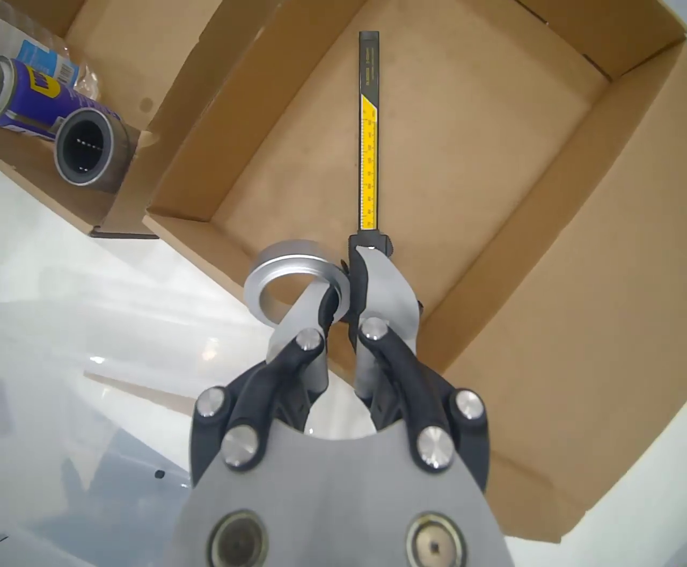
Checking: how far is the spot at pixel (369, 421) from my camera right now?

About 23.3 centimeters

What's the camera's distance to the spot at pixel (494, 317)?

About 15.2 centimeters

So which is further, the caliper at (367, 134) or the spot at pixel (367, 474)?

The caliper at (367, 134)

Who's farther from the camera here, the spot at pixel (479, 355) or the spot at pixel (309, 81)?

The spot at pixel (309, 81)

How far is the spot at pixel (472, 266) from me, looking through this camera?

About 20.7 centimeters

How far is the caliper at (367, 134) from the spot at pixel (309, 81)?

About 6.7 centimeters

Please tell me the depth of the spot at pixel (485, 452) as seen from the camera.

About 6.1 centimeters

